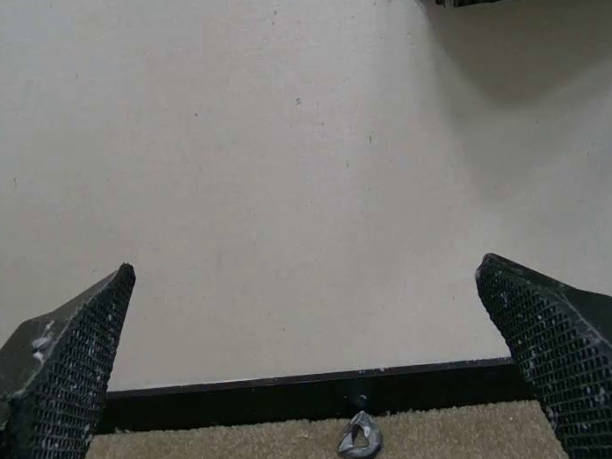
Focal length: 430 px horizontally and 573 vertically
Of the wall near <306, 268> and the spot at pixel <72, 434>, nearest the camera position is the spot at pixel <72, 434>.
Of the spot at pixel <276, 328> and the spot at pixel <347, 65>, nearest the camera position is the spot at pixel <347, 65>.
The spot at pixel <356, 246> is at a depth of 50cm.
The spot at pixel <313, 283> is at a depth of 51cm.
